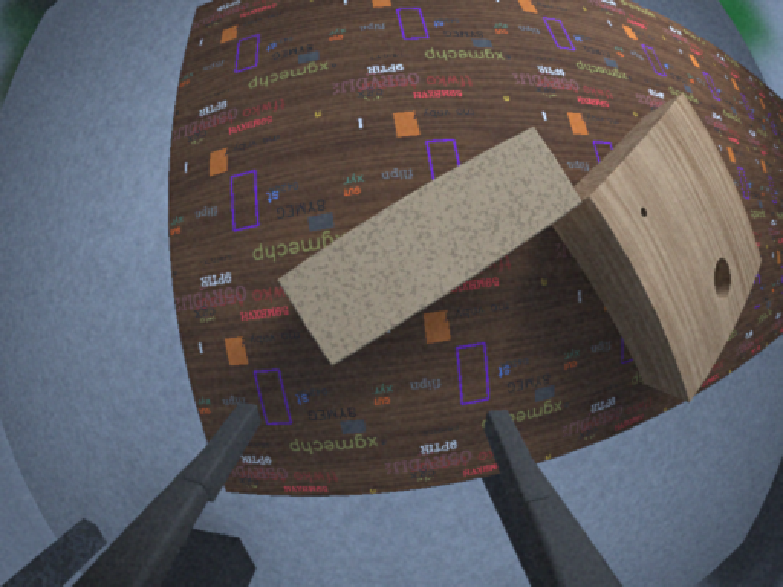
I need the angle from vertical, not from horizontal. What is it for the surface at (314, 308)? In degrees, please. 90
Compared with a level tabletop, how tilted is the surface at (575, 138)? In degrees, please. 0
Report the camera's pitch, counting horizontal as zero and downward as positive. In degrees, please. 88
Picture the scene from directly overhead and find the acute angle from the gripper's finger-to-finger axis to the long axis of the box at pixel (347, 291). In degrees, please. 33
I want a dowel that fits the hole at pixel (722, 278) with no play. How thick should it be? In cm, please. 3.5
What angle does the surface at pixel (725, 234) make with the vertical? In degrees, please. 90
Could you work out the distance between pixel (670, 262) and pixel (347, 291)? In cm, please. 21.3
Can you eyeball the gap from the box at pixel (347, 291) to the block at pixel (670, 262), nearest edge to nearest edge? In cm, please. 1.8
